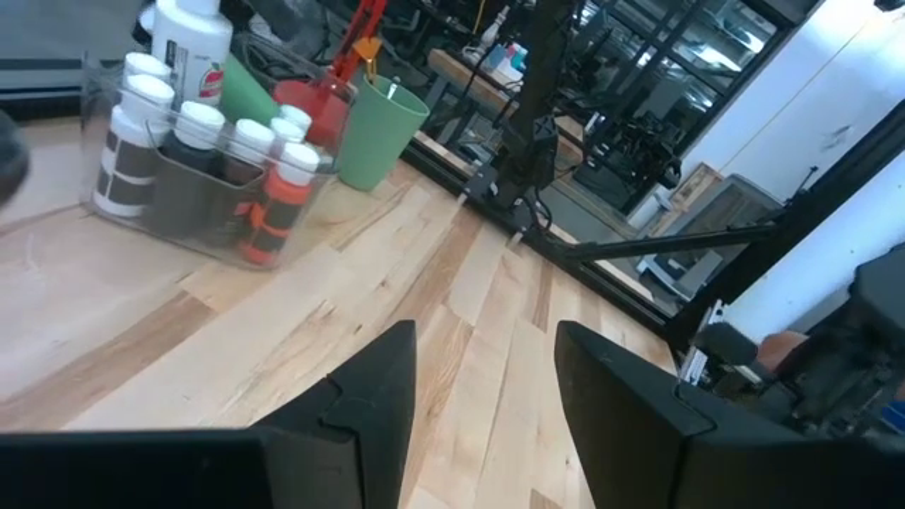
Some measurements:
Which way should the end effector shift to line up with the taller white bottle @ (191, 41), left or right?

left

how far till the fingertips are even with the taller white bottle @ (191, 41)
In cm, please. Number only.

25.3

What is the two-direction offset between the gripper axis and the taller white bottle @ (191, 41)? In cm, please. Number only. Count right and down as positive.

(-19.6, -9.1)

